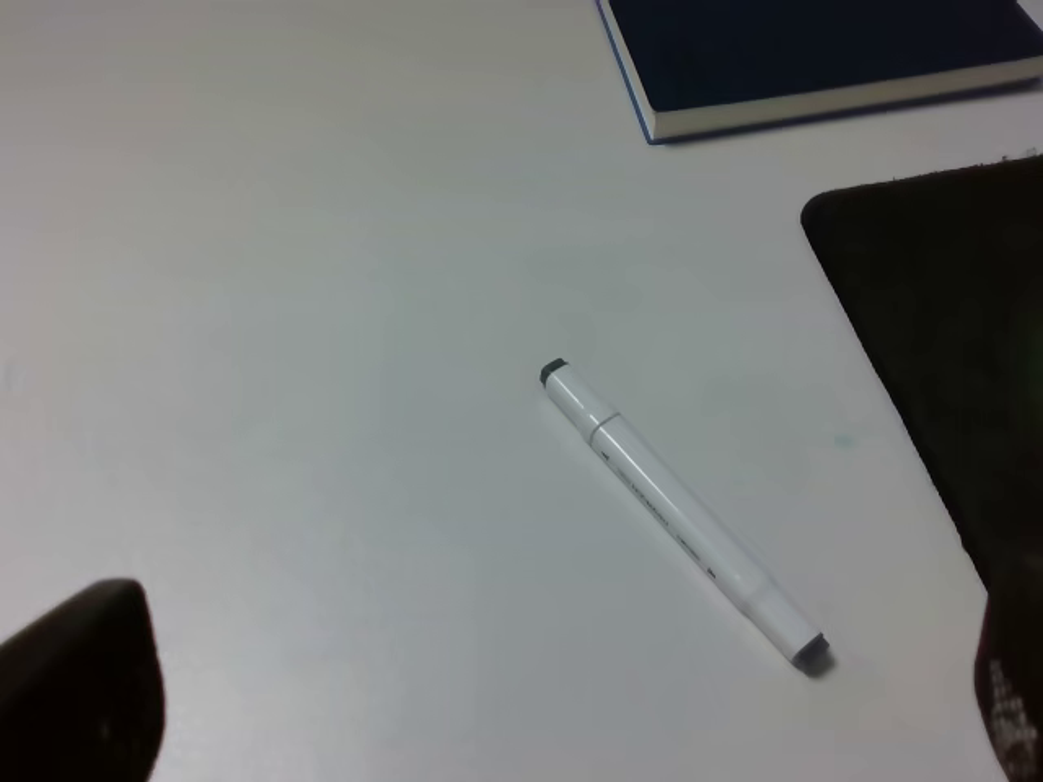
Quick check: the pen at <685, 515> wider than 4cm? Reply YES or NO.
NO.

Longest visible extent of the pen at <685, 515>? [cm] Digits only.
15.6

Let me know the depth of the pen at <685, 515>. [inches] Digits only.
15.3

